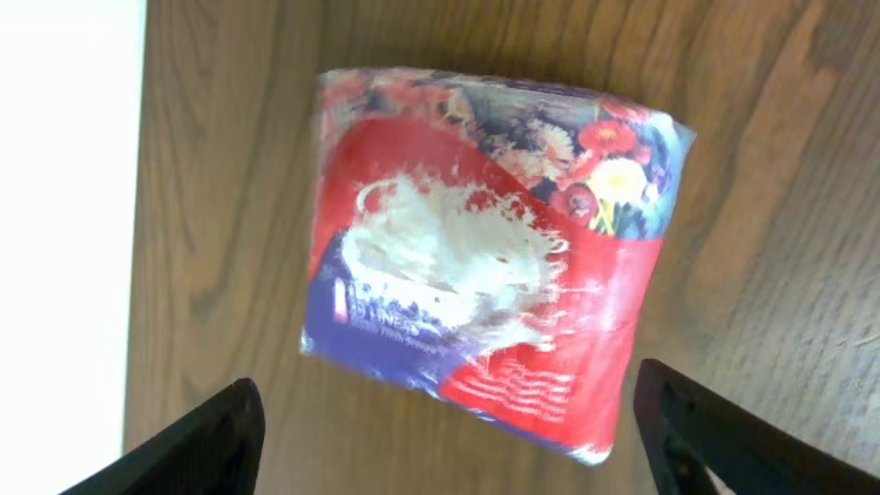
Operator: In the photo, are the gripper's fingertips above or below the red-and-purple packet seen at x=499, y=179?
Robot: below
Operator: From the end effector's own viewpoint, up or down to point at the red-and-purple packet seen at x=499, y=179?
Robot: up
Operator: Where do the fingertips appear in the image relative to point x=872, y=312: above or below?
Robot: below
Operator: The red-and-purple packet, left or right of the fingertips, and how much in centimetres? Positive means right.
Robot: 2.0
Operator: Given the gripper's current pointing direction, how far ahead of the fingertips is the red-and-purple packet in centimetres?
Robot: 6.6
